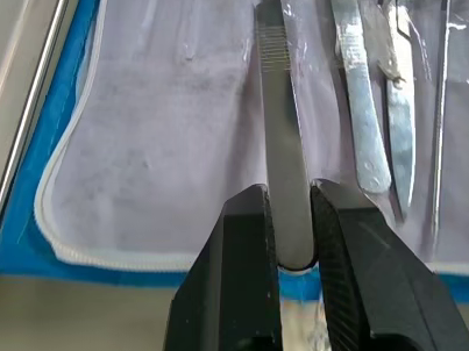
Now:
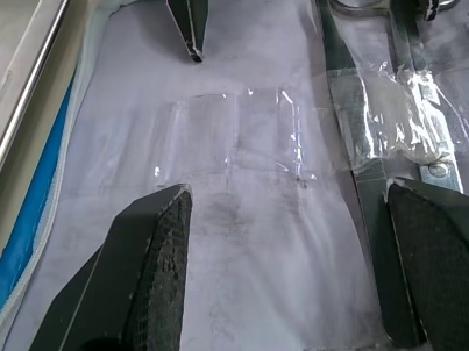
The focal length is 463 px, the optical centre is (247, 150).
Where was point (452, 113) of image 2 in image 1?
[416, 43]
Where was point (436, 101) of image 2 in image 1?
[407, 33]
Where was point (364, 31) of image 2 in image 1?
out of view
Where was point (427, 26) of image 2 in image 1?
out of view
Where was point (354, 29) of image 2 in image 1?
out of view
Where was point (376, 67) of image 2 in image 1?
out of view
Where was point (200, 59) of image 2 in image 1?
out of view
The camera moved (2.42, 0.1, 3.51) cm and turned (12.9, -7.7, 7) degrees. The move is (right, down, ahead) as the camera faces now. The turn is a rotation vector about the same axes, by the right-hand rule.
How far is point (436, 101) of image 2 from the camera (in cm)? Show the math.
In image 1: (407, 33)
Lens distortion: small
Without the rotation = (407, 33) rotated by (-12.9, 7.7, -7) degrees = (463, 114)
Parallax in x = 463 - 436 = 27 px
Pixels from centre = 463 - 247 = 216 px
Depth = (focal length * move right - pixels from centre * move ahead) / parallax = (463 * 2.42 - 216 * 3.51) / 27 = (1120.46 - 758.16) / 27 = 362.3 / 27 = 13.4 cm
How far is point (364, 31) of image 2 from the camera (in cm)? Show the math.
In image 1: out of view, so can't triangulate
Estimated depth ~ 15.0 cm
